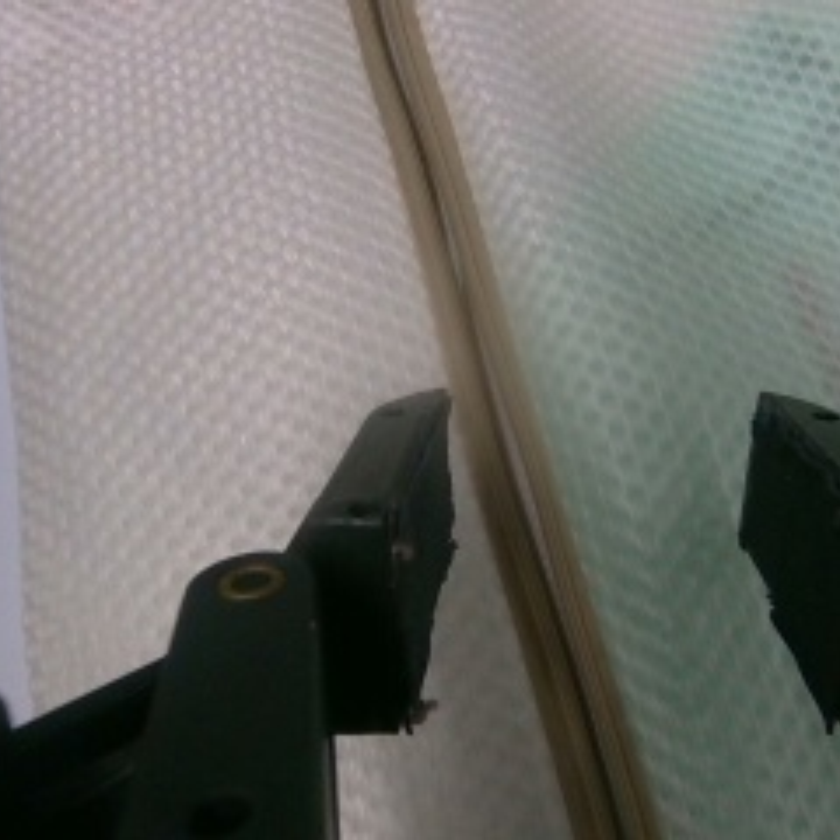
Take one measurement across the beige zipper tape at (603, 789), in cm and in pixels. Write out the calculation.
Actual size ~ 1.3 cm
Edges: (463, 431), (533, 410)
Size in pixels = sqrt((533 - 463)**2 + (431 - 410)**2) = 73 px
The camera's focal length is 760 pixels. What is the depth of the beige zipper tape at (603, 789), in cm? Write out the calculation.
Depth = focal length * actual size / size in pixels = 760 * 1.3 / 73 = 13.5 cm
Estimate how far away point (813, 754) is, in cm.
10.7
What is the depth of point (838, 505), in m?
0.079
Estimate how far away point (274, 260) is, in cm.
14.8
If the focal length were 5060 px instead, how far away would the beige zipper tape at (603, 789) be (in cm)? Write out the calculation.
Depth = focal length * actual size / size in pixels = 5060 * 1.3 / 73 = 90.1 cm
